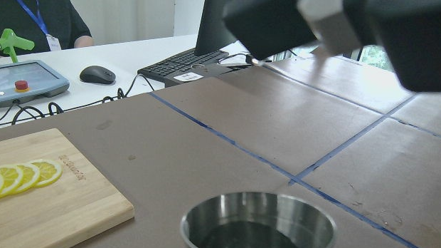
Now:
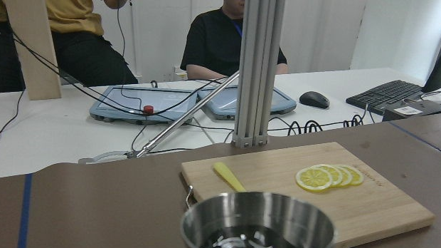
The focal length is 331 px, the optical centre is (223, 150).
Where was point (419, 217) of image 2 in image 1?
[107, 215]
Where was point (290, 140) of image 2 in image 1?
out of view
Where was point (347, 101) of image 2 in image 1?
[138, 73]
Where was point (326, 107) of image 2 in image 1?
[111, 82]
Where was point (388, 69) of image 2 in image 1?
[196, 35]
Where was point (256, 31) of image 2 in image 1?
out of view
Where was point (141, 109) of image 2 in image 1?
out of view
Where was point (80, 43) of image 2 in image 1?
out of view
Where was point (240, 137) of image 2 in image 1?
out of view
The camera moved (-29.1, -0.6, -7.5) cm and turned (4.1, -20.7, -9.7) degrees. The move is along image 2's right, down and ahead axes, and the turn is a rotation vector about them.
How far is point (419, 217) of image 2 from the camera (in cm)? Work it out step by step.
Same point in image 1: (107, 215)
Lens distortion: small
Without the rotation = (107, 215) rotated by (-4.1, 20.7, 9.7) degrees = (219, 225)
Parallax in x = 219 − 419 = -200 px
Pixels from centre = 219 − 223 = -4 px
Depth = (focal length × move right − pixels from centre × move ahead) ÷ parallax = (331 × (-29.1) − (-4) × (-7.5)) ÷ (-200) = (-9632.1 − 30) ÷ (-200) = -9662.1 ÷ (-200) = 48.3 cm
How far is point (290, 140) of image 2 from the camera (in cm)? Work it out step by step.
Same point in image 1: out of view, so can't triangulate
Estimated depth ≈ 69.4 cm
